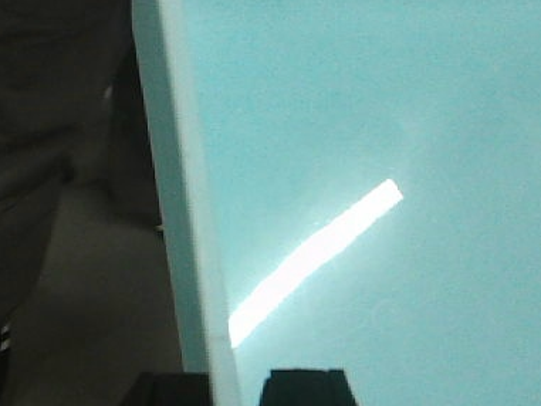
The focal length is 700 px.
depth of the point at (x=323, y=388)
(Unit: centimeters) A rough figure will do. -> Estimated at 10 cm.
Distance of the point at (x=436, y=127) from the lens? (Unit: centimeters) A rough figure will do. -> Close to 24 cm.
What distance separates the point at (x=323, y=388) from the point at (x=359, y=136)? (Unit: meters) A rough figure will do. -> Best guess: 0.14 m.
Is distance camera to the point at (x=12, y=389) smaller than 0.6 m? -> no
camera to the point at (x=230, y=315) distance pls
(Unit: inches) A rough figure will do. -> Looks like 8 in.
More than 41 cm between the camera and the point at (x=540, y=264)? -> no
